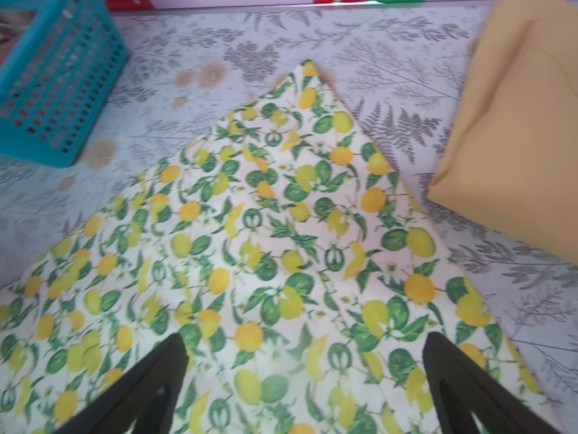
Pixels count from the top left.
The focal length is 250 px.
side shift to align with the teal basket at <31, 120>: Left by 29.3 cm
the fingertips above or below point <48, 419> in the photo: Above
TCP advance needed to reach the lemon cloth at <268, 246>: 13.6 cm
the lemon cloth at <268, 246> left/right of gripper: Left
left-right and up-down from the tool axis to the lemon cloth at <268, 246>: Left by 3.2 cm, down by 5.1 cm
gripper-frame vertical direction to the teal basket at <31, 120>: Up
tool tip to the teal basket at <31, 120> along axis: 22.0 cm
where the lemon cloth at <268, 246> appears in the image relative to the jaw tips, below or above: Above
